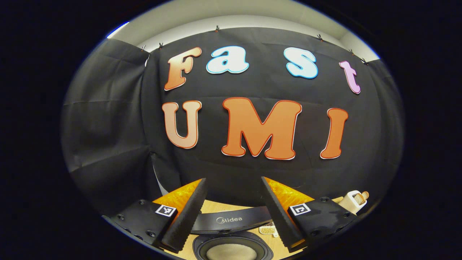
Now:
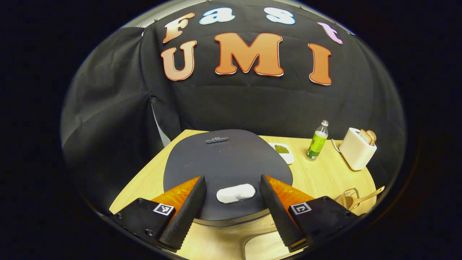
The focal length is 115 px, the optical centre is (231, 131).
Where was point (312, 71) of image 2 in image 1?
[324, 147]
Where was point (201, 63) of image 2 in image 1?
[206, 135]
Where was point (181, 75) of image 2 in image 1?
[184, 143]
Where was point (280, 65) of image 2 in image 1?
[293, 147]
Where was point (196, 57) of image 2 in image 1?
[200, 127]
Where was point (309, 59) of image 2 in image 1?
[324, 133]
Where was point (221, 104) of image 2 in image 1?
[225, 181]
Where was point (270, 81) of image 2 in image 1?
[279, 164]
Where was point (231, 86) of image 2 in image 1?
[237, 167]
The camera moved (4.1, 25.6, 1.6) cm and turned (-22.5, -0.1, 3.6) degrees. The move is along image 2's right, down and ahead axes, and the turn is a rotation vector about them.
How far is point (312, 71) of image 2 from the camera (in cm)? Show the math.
Match in image 1: (324, 147)
Lens distortion: too large to triangulate
Estimated depth ≈ 42.8 cm
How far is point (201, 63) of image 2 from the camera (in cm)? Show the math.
Match in image 1: (206, 135)
Lens distortion: too large to triangulate
Estimated depth ≈ 54.2 cm
